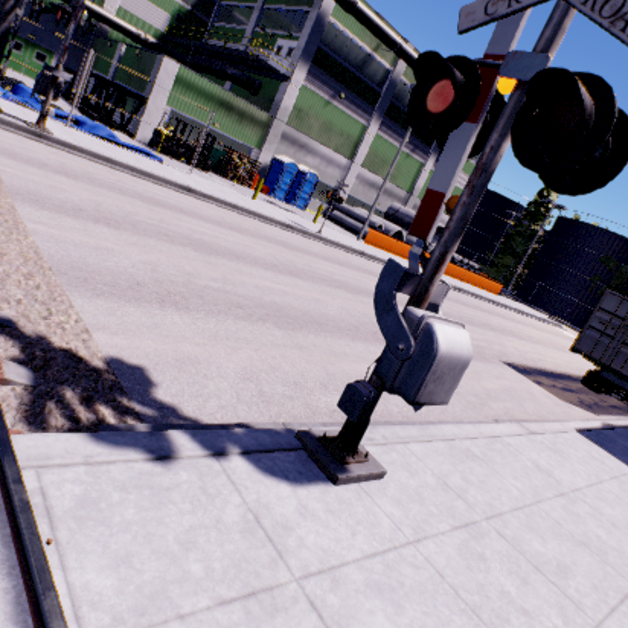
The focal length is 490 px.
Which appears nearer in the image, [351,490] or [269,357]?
[351,490]

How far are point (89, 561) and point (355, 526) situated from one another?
1.96 m

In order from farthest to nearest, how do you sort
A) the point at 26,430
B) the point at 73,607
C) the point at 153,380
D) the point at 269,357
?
the point at 269,357
the point at 153,380
the point at 26,430
the point at 73,607

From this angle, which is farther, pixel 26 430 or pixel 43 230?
pixel 43 230

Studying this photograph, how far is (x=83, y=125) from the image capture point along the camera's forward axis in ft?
73.3

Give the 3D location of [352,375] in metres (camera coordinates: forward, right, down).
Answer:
(8.03, 0.67, 1.01)

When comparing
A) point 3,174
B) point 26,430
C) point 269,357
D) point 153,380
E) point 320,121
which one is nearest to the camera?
point 26,430

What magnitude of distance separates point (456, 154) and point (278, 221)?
722 inches

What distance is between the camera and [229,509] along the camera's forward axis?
140 inches

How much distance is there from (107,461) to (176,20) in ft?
159

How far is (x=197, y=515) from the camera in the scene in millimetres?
3391

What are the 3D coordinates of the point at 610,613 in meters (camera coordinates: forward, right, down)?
(4.16, 2.68, 2.70)

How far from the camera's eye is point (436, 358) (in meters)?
3.84

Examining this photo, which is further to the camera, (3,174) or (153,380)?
(3,174)

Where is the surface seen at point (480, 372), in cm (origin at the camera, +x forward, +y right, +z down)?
(1225, 436, 152)

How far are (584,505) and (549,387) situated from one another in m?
8.87

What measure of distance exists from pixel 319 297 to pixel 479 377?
4.45m

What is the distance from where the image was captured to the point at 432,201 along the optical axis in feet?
14.4

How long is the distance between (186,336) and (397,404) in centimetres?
333

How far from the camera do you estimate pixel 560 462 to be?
7.43 metres

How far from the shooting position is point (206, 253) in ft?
38.1

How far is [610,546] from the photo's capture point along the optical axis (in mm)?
5402

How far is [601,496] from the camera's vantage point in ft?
22.3
